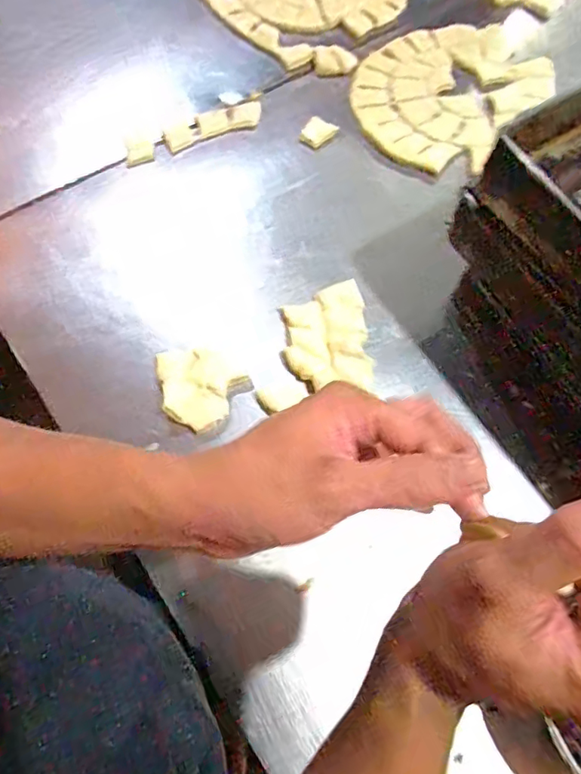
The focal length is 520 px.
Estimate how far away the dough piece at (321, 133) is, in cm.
71.8
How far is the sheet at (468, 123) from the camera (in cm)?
76.1
